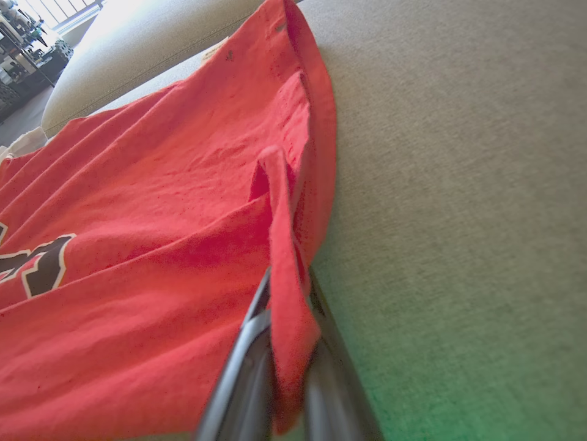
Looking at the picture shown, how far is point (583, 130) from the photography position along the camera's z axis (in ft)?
0.352

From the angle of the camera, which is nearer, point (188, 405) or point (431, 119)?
point (188, 405)

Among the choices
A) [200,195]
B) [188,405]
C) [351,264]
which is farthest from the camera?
[200,195]

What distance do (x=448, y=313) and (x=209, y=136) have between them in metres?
0.136

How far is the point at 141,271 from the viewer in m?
0.119

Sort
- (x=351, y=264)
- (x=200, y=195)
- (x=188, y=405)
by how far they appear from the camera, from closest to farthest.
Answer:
(x=188, y=405), (x=351, y=264), (x=200, y=195)

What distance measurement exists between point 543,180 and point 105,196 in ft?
0.644

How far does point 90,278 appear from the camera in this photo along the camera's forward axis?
0.123 m

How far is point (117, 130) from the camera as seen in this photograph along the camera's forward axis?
0.633ft

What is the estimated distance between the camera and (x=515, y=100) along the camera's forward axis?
0.124m

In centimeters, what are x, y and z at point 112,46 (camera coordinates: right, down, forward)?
(-35.8, -34.5, 58.0)

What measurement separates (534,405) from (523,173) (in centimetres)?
7.2

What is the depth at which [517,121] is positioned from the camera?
0.118 meters

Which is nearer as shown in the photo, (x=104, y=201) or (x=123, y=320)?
(x=123, y=320)

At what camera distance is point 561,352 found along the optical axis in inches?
3.14

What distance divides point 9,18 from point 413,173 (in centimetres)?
289.9

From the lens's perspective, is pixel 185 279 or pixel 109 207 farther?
pixel 109 207

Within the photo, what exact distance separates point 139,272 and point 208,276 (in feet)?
0.102

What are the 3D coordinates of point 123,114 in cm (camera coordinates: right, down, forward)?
(-11.2, -7.0, 19.6)

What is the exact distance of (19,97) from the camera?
2.010m

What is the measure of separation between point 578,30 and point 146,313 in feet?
0.739

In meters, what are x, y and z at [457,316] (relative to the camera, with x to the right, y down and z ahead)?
(0.048, 0.029, 0.091)

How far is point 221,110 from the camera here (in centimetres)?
16.9
